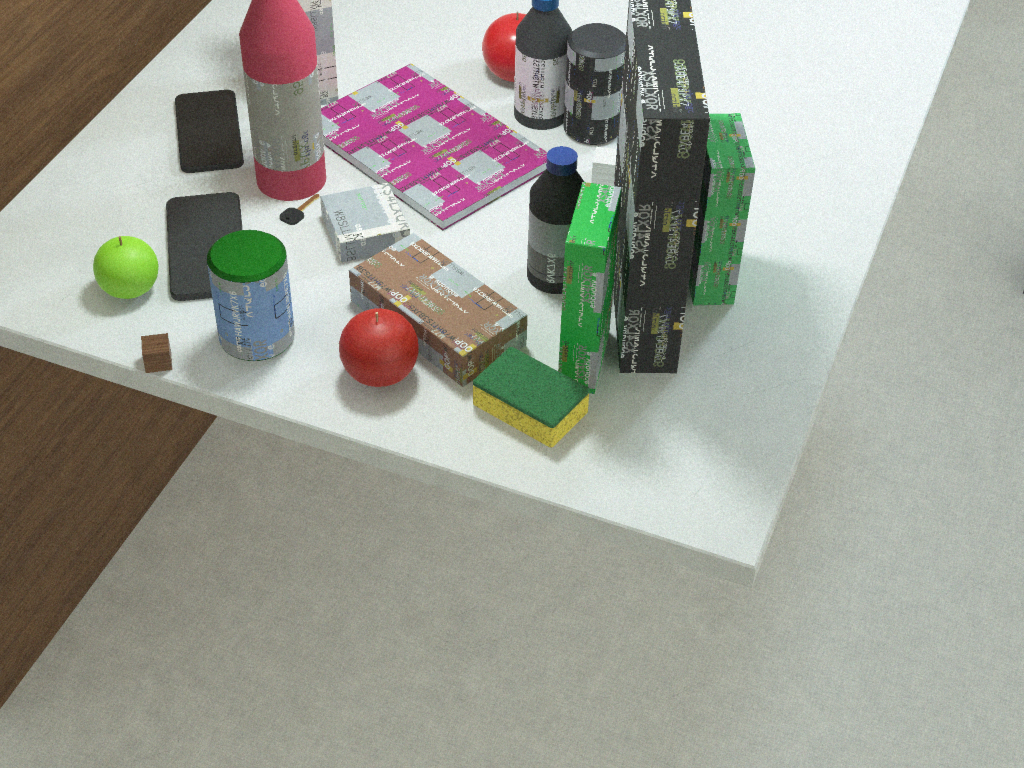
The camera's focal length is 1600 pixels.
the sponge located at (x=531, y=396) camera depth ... 4.9ft
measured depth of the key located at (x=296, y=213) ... 5.6ft
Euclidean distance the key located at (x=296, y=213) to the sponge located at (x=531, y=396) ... 1.3ft
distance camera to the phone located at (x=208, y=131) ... 5.9ft
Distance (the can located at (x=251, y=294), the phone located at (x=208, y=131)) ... 1.3ft
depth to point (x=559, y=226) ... 5.1ft
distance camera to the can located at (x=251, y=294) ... 4.9ft
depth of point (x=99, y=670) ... 7.4ft
